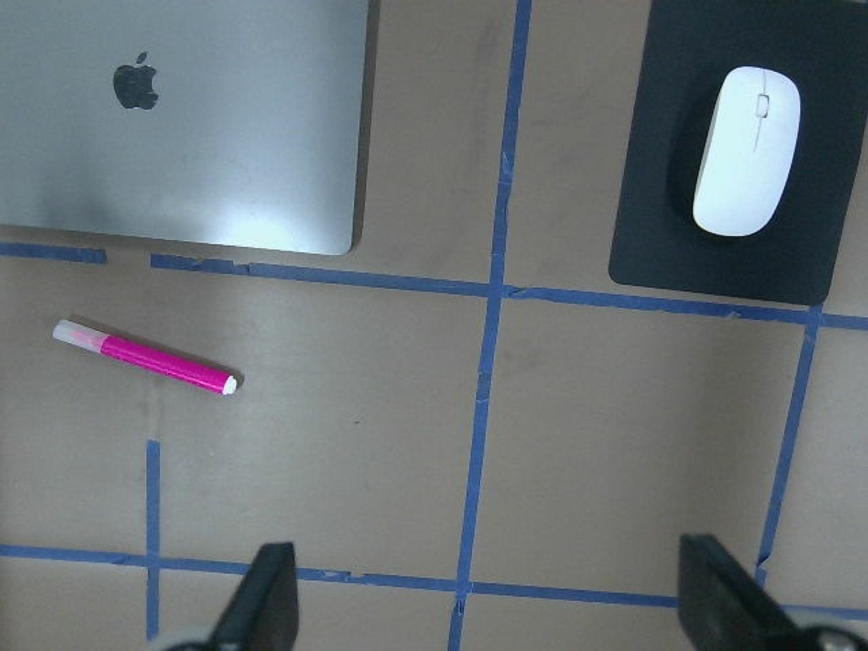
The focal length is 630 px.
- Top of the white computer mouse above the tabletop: 1.0 inches.
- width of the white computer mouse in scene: 2.4 inches.
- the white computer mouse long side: 4.4 inches.
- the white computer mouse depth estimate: 16.4 inches.
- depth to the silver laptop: 16.9 inches.
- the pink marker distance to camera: 17.9 inches.
